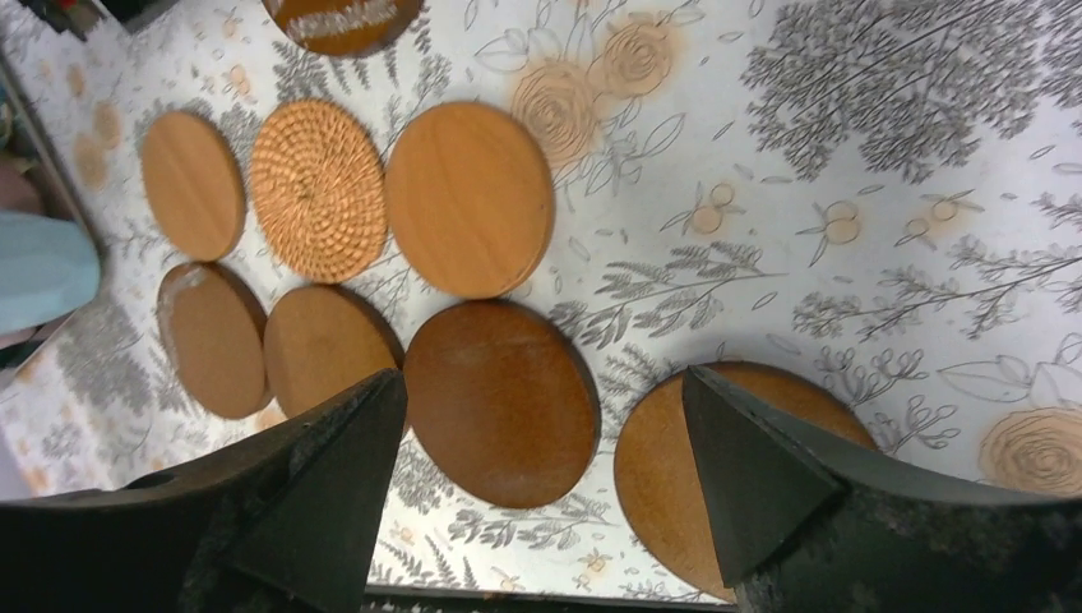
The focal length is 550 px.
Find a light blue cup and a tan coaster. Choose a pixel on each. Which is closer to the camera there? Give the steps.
Light blue cup: pixel (50, 267), depth: about 36.4 cm
Tan coaster: pixel (471, 216), depth: about 25.4 cm
Compare the depths: 25.4 < 36.4
Closer to the camera: tan coaster
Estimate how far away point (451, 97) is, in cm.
25.0
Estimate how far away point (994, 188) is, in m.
0.173
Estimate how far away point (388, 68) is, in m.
0.261
